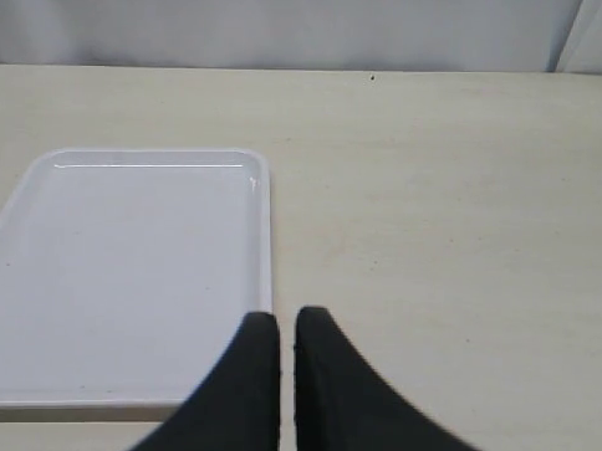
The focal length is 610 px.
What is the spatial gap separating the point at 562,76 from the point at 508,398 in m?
0.520

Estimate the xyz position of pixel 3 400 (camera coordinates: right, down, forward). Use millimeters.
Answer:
(-159, 94, 323)

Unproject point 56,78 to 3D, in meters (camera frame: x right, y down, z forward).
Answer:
(-0.282, -0.170, 0.691)

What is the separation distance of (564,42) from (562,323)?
0.442m

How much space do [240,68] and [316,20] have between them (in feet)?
0.355

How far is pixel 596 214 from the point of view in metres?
0.516

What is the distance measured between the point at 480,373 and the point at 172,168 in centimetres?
30.4

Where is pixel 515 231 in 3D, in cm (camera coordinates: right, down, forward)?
(16.6, 0.5, 49.1)

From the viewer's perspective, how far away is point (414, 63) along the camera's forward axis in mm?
745

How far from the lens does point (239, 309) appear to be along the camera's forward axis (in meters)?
0.398

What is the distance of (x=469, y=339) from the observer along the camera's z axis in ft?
1.292

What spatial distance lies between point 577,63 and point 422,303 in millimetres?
471

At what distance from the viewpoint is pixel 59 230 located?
0.454 m

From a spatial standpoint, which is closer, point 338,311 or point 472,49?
point 338,311

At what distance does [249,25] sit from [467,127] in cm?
27.4

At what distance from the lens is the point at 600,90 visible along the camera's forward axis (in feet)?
2.378

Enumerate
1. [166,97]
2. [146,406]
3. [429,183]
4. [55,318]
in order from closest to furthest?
1. [146,406]
2. [55,318]
3. [429,183]
4. [166,97]

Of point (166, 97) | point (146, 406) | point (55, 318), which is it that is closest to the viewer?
point (146, 406)

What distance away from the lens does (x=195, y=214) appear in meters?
0.480

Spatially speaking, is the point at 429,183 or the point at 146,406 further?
the point at 429,183

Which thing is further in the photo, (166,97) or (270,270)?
(166,97)

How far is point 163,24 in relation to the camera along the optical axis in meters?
0.703

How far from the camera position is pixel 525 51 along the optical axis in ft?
2.416
